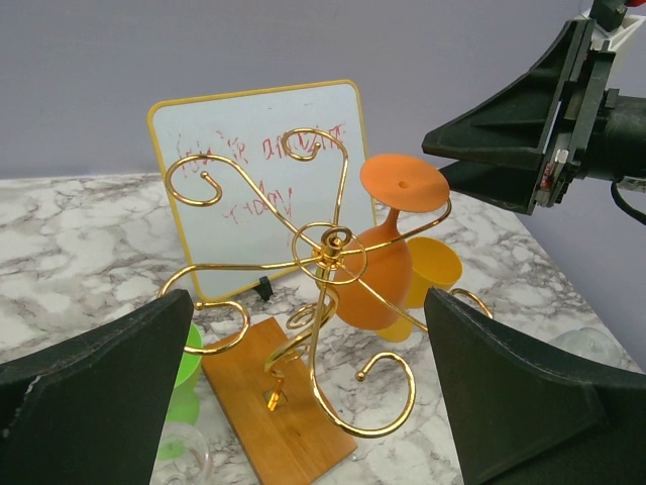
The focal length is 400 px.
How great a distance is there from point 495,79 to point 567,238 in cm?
38.6

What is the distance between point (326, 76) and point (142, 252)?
0.440 metres

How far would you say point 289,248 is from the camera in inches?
24.70

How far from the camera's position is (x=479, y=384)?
9.7 cm

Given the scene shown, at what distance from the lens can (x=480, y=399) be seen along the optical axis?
0.318 feet

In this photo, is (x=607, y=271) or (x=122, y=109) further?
(x=607, y=271)

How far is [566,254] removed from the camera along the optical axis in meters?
0.876

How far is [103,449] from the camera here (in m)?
0.090

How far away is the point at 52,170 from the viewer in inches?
26.79

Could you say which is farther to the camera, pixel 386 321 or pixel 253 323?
pixel 253 323

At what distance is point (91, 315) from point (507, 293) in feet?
2.338

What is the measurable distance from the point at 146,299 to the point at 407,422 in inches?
16.19

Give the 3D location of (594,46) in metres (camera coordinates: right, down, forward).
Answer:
(0.171, -0.128, 0.250)

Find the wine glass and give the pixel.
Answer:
(384, 268)

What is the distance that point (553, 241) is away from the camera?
2.958ft

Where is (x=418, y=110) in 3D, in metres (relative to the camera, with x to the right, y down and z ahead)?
(0.198, -0.294, 0.849)

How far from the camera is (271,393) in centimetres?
50.8

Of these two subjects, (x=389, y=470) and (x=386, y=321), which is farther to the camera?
(x=389, y=470)
